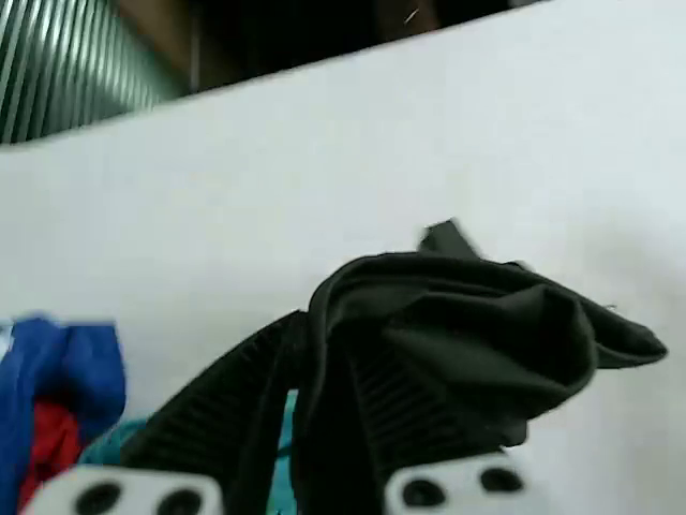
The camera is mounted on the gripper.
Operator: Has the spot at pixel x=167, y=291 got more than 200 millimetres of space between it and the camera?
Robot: yes
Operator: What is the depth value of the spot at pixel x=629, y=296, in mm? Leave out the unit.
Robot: 362
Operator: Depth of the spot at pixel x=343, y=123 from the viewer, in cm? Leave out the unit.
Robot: 51.1
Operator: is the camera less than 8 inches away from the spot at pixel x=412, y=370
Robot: yes
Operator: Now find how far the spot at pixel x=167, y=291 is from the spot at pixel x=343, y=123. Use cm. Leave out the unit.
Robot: 24.6
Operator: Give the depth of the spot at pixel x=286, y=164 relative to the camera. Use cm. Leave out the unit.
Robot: 50.5
